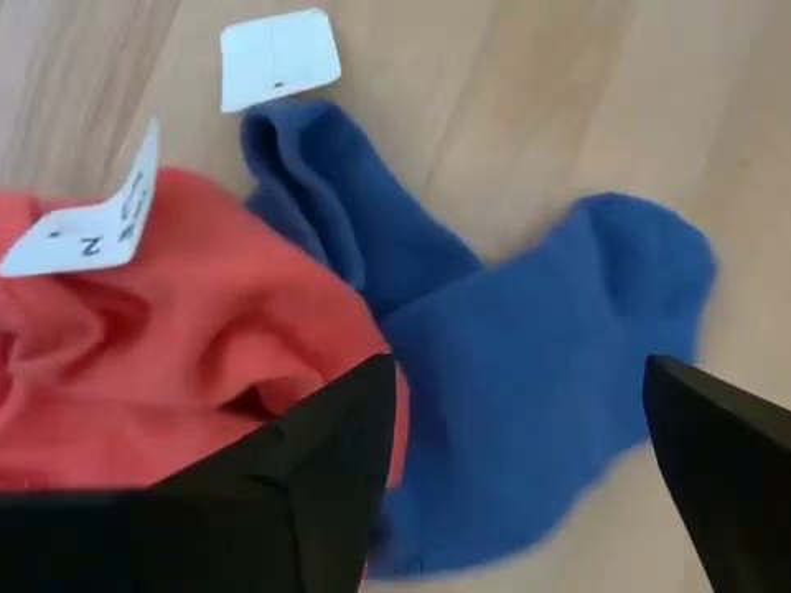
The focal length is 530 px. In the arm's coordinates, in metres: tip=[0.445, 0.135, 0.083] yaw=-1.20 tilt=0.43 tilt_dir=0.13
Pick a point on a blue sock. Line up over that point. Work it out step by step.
Blue sock: pixel (523, 379)
Where the gripper would land: (483, 364)
Error right in the image: about 0.013 m
Error up in the image: about -0.004 m
Image right, in the arm's axes = (cos(yaw), sin(yaw)) = (cos(-1.20), sin(-1.20)) = (0.362, -0.932)
Image up, in the arm's axes = (-sin(yaw), cos(yaw)) = (0.932, 0.362)
Move = error right * image right + error up * image up = 0.013 * (0.362, -0.932) + (-0.004) * (0.932, 0.362) = (0.001, -0.014) m
New position = tip + move = (0.445, 0.135) + (0.001, -0.014) = (0.446, 0.121) m
Length of the move = sqrt(0.001^2 + (-0.014)^2) = 0.014 m
Already lined up (within 0.02 m)? 0.014 < 0.02, so yes
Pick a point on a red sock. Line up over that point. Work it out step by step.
Red sock: pixel (129, 348)
Where the gripper would land: (483, 364)
Error right in the image: about -0.095 m
Error up in the image: about 0.006 m
Image right, in the arm's axes = (cos(yaw), sin(yaw)) = (cos(-1.20), sin(-1.20)) = (0.362, -0.932)
Image up, in the arm's axes = (-sin(yaw), cos(yaw)) = (0.932, 0.362)
Move = error right * image right + error up * image up = -0.095 * (0.362, -0.932) + 0.006 * (0.932, 0.362) = (-0.029, 0.091) m
New position = tip + move = (0.445, 0.135) + (-0.029, 0.091) = (0.416, 0.226) m
Length of the move = sqrt((-0.029)^2 + 0.091^2) = 0.096 m
Already lined up (within 0.02 m)? 0.096 >= 0.02, so no
